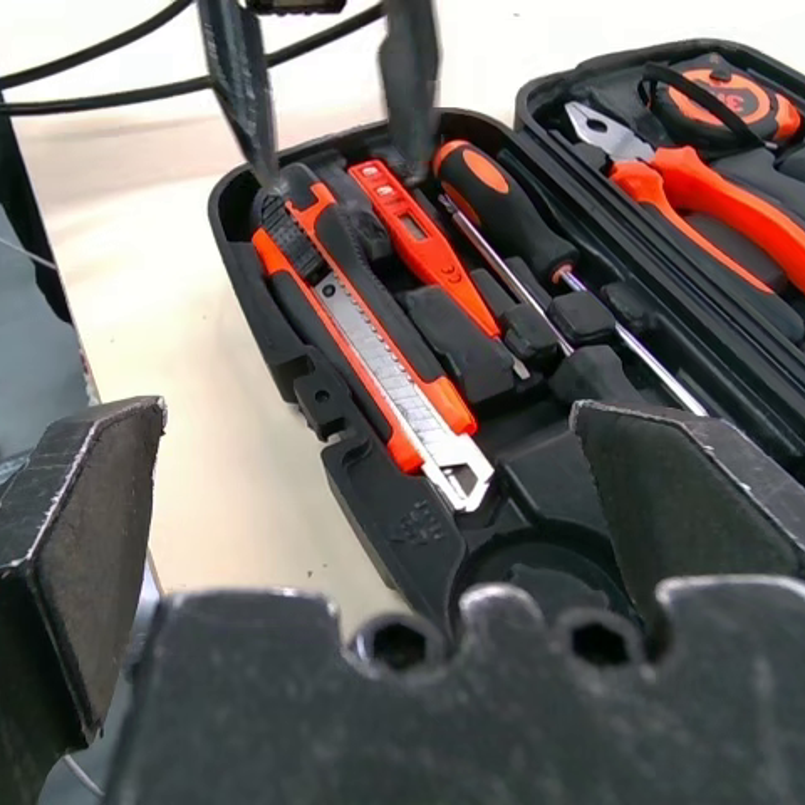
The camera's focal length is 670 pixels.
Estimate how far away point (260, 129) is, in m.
0.218
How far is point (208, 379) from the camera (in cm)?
24.7
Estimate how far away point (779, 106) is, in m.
0.294
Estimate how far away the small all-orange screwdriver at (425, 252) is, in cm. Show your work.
Real size ≈ 1.8 cm
Endpoints: (407, 266), (444, 238)
Apparent size = √((444 - 407)² + (266 - 238)²) = 46 px
Depth = focal length × real size / apparent size = 670 × 1.8 / 46 = 26.2 cm
